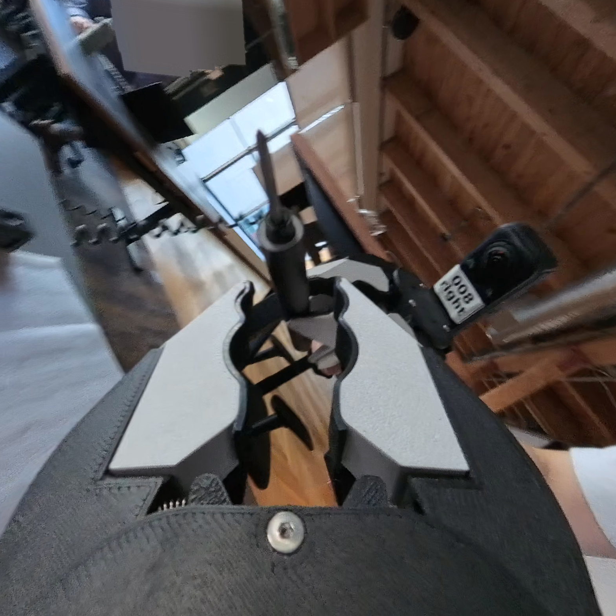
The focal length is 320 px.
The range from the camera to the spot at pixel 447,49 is 135.0 inches.
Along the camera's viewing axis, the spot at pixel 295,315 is 6.5 inches out.
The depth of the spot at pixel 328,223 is 31.5 inches.
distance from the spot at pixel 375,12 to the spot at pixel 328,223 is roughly 147.6 inches
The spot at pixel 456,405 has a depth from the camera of 3.0 inches.
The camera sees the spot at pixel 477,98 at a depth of 135.1 inches.
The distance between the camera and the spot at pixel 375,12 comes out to 128.4 inches.
